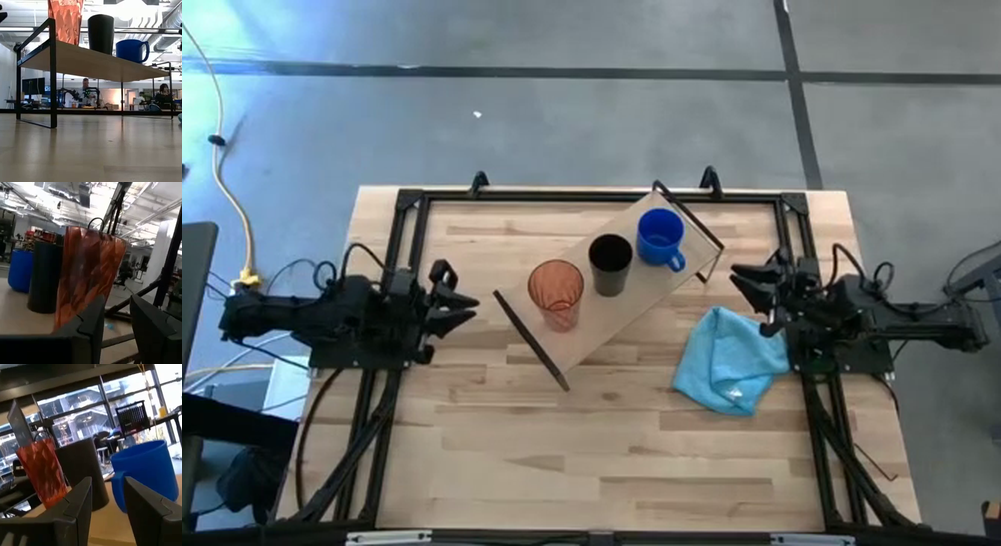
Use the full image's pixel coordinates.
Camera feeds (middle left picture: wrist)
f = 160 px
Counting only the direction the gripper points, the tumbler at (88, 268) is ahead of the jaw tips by 9.7 cm.
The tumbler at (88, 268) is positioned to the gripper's left.
